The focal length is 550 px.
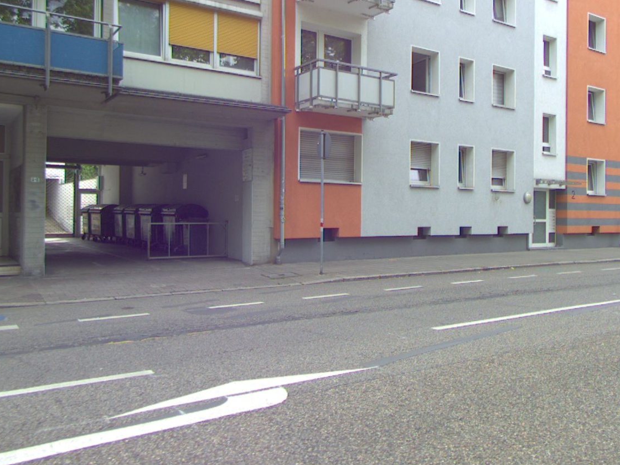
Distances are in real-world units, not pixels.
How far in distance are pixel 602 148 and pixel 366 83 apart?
44.3ft

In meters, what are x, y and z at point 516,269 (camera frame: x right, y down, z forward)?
(5.00, 0.85, 13.77)

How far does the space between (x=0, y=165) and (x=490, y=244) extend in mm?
15207

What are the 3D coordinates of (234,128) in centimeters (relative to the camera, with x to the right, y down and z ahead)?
(-195, -259, 1394)

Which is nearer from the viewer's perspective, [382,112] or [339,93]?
[339,93]

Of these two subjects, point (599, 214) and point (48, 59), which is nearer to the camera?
point (48, 59)

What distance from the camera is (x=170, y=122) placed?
42.2 feet

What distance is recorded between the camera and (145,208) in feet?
55.5

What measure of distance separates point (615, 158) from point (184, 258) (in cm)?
1903

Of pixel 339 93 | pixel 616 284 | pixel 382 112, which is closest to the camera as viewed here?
pixel 616 284

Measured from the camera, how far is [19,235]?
1061 centimetres

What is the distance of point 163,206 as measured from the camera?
52.6 feet

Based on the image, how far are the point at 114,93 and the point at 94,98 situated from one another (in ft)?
2.34

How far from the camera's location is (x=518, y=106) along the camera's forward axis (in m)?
19.5

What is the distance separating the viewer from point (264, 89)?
1371cm

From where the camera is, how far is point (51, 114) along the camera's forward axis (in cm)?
1127

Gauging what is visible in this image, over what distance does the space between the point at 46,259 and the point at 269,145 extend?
5990 mm

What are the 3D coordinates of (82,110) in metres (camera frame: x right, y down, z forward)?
(-5.04, -2.59, 11.62)

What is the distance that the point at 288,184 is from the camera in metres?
14.0

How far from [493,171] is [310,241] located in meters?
8.24

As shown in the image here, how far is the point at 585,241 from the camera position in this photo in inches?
888

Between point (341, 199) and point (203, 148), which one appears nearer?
point (341, 199)

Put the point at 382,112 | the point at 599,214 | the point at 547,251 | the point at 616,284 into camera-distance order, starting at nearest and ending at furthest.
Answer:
the point at 616,284, the point at 382,112, the point at 547,251, the point at 599,214
